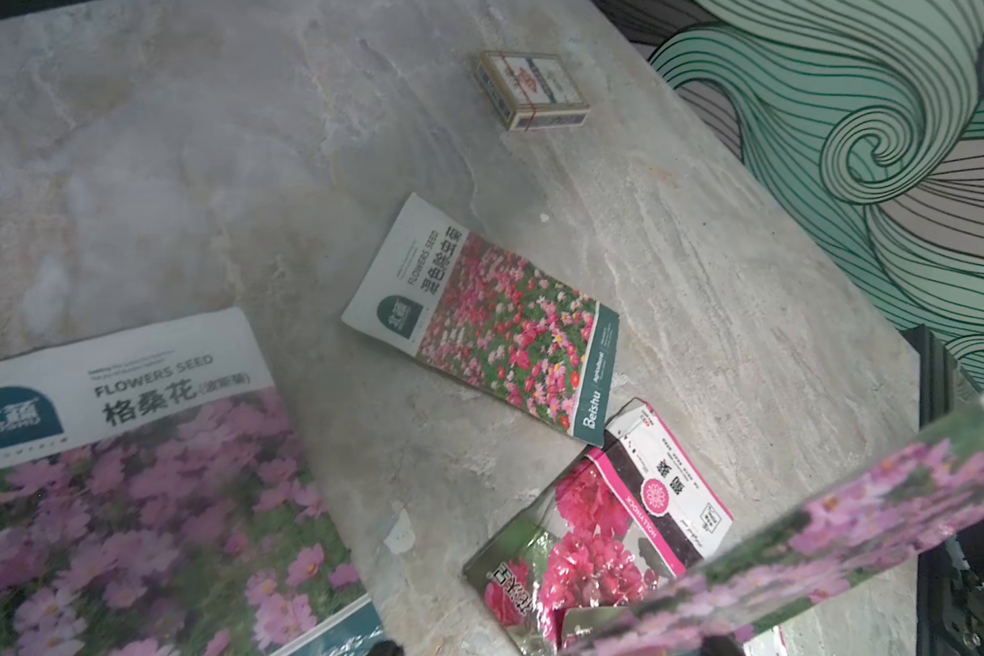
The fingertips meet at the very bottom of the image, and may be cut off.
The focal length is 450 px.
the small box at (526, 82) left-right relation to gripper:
left
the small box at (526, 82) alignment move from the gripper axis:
left by 2.0 cm / up by 13.5 cm
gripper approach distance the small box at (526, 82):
38.3 cm
